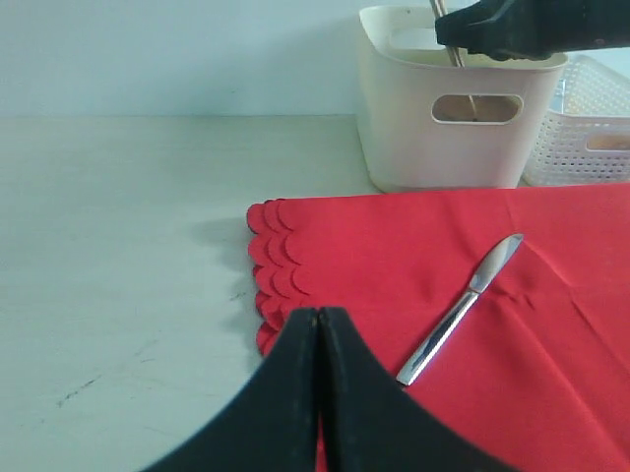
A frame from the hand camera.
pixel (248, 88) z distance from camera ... 24.6 inches.
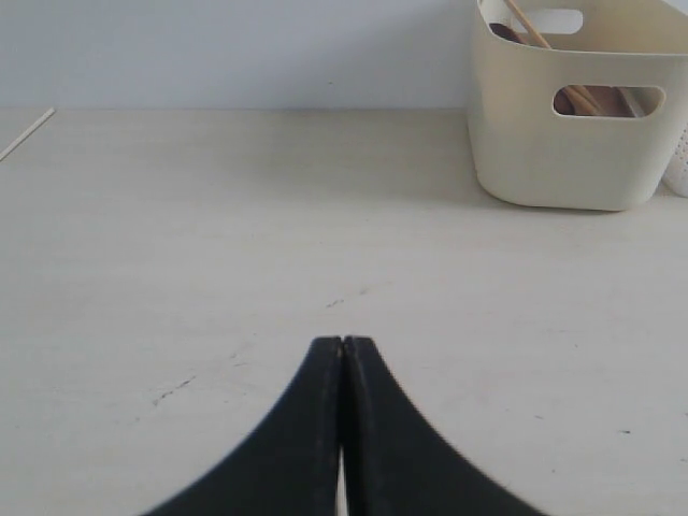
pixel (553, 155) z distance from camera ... 17.4 inches.
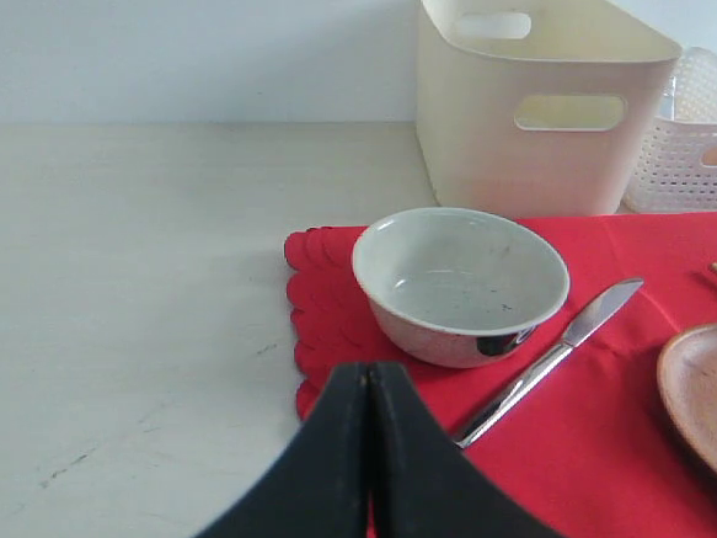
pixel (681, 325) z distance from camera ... 15.3 inches.
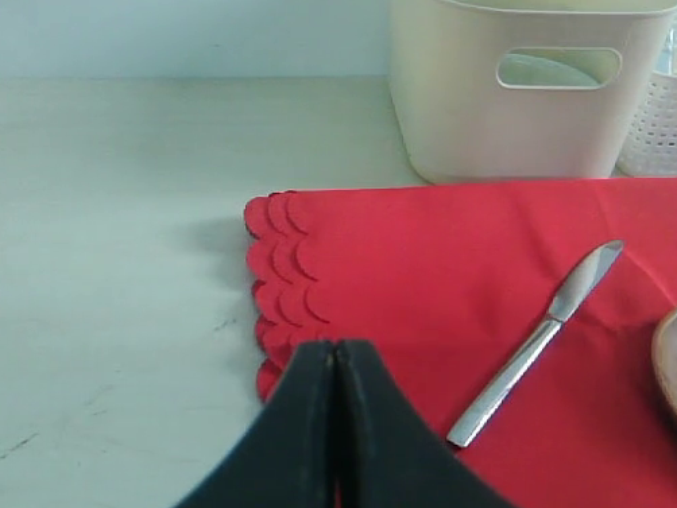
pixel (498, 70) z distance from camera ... 17.3 inches.
